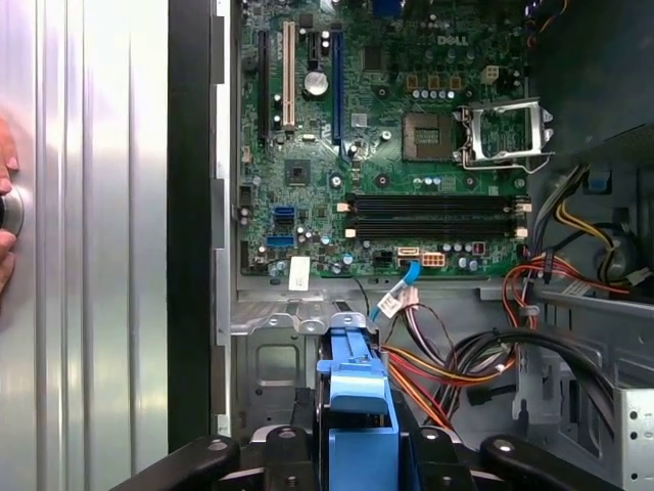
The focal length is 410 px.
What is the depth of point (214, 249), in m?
0.183
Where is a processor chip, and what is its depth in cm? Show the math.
Location: (425, 132)
Edges: (403, 136), (451, 136)
Size in the image = 451 - 403 = 48 px
True size ≈ 4.1 cm
Distance from the camera = focal length · true size / size in the image = 410 · 4.1 / 48 = 35.0 cm
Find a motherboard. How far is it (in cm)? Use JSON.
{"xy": [355, 183], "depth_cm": 33.8}
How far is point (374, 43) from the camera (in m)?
0.341
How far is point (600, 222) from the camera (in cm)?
35.6
